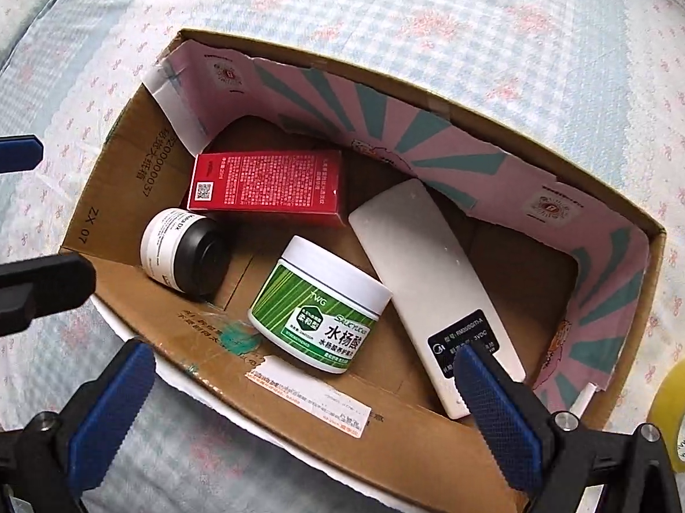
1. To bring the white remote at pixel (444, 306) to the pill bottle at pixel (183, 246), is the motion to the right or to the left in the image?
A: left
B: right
A
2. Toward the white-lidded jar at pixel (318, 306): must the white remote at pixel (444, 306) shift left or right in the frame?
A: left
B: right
A
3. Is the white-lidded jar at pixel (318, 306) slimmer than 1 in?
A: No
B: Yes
A
